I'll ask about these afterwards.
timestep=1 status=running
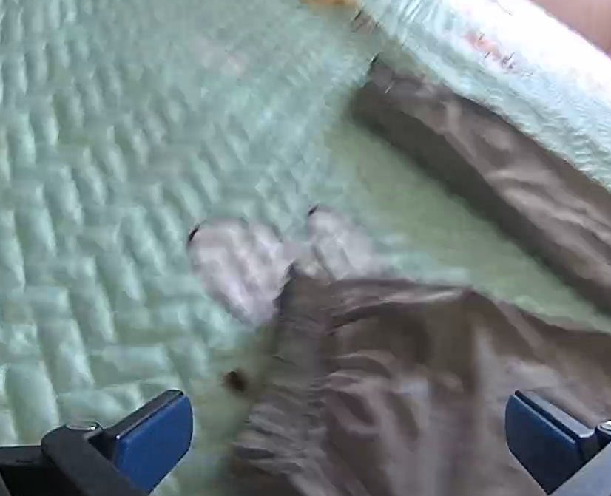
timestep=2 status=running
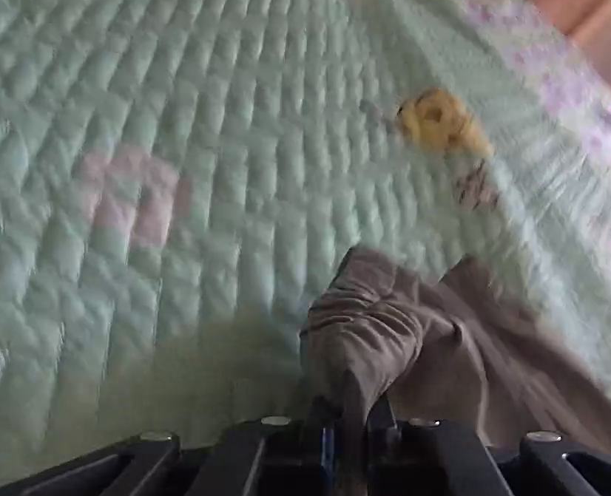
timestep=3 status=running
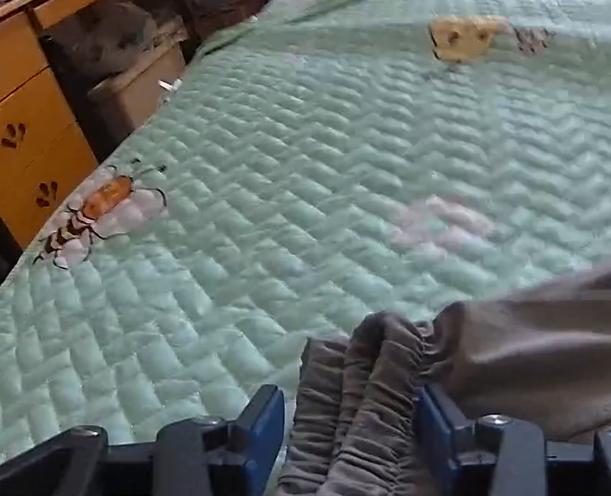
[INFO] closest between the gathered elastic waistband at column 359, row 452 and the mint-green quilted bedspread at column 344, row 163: gathered elastic waistband
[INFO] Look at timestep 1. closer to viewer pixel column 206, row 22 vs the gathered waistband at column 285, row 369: gathered waistband at column 285, row 369
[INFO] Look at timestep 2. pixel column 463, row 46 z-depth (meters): 0.611
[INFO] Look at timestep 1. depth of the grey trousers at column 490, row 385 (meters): 0.241
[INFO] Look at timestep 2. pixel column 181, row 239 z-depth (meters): 0.211
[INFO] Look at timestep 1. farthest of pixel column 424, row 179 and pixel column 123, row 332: pixel column 424, row 179
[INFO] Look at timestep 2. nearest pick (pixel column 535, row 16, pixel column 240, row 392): pixel column 240, row 392
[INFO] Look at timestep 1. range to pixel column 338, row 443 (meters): 0.194
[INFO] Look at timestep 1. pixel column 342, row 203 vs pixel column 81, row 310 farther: pixel column 342, row 203
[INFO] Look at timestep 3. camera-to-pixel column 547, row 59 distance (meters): 0.364
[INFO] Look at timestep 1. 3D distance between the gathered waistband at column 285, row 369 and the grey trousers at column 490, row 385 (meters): 0.100
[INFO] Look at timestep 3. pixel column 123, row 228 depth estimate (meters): 0.355
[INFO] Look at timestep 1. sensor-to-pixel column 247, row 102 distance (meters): 0.356
